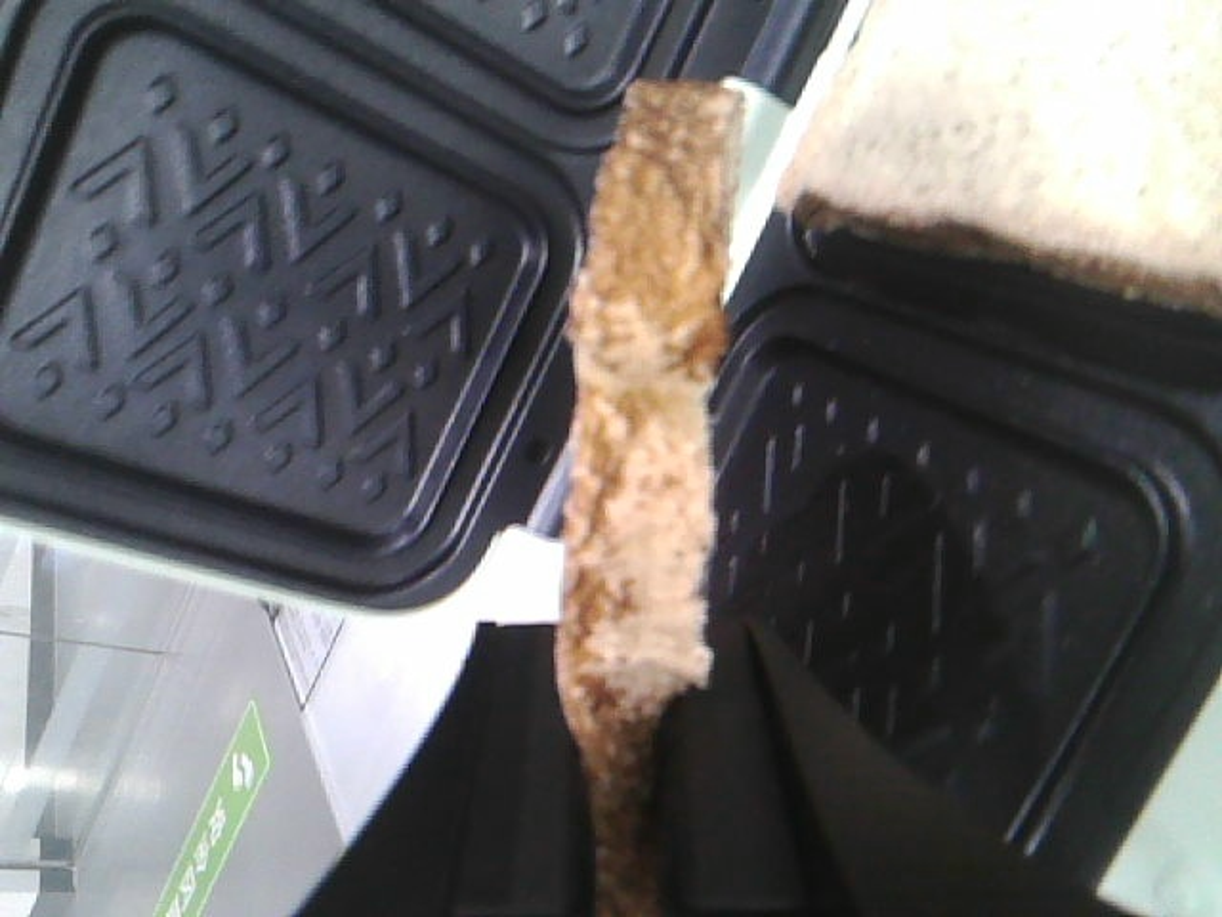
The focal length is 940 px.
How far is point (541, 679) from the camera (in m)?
0.105
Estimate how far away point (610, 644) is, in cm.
9.4
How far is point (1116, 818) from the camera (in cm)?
13.9
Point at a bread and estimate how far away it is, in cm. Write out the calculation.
Location: (646, 325)
Edge pixels: (569, 495), (710, 503)
Size in the image = √((710 − 569)² + (503 − 495)²) = 141 px
Actual size ≈ 1.4 cm
Depth = focal length × actual size / size in the image = 940 × 1.4 / 141 = 9.3 cm
